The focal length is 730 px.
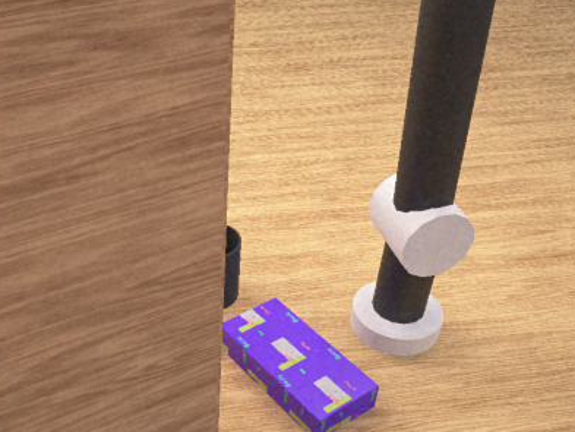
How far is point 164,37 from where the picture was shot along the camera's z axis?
0.374 metres

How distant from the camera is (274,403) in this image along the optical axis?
0.821 metres

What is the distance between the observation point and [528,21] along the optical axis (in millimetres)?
1877

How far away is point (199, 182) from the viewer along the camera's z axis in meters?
0.436

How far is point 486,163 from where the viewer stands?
130.7cm

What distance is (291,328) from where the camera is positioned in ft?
2.866

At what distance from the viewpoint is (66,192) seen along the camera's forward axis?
0.385 m

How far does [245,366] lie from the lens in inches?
33.51
